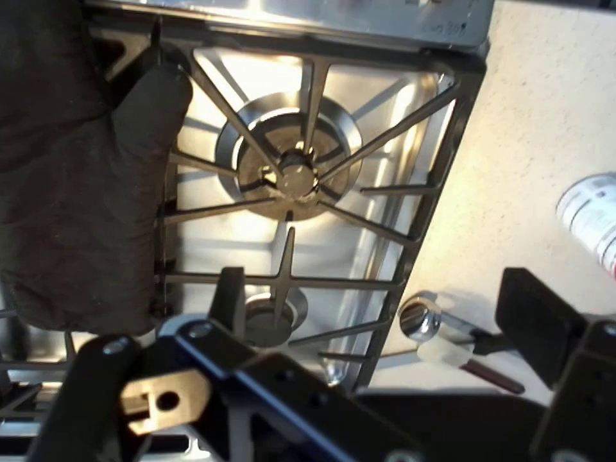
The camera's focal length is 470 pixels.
Query: I'd like the distance from the camera to the mitt at pixel (66,187). I need it in meters.
Result: About 0.382 m.
Query: I'd like the distance from the camera to pixel (10,66). I need it in meters.
Result: About 0.317 m.
Query: I'd like the distance from the camera to pixel (102,245). I need it in meters.
Result: About 0.414 m.
Query: I'd like the distance from the camera to pixel (468,365). I need it in meters.
Result: About 0.706 m.
Query: I'd like the distance from the camera to pixel (179,179). I need it in meters.
Result: About 0.492 m.
Query: I'd like the distance from the camera to pixel (19,362). I need it in meters.
Result: About 0.557 m.
